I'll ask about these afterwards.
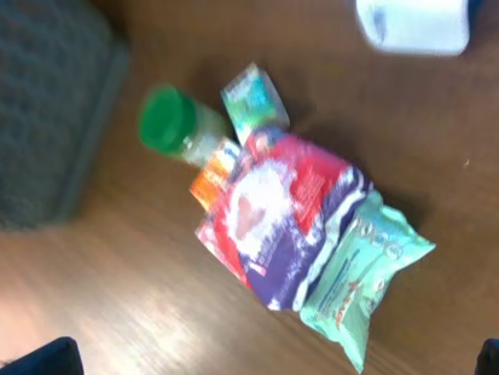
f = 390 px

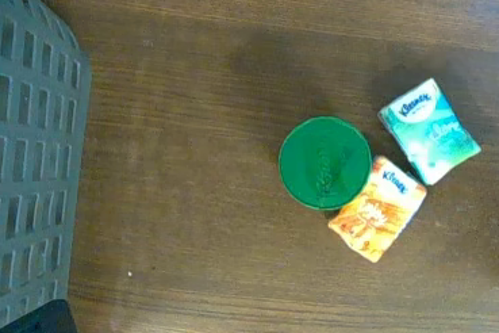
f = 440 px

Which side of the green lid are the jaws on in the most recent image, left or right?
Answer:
Left
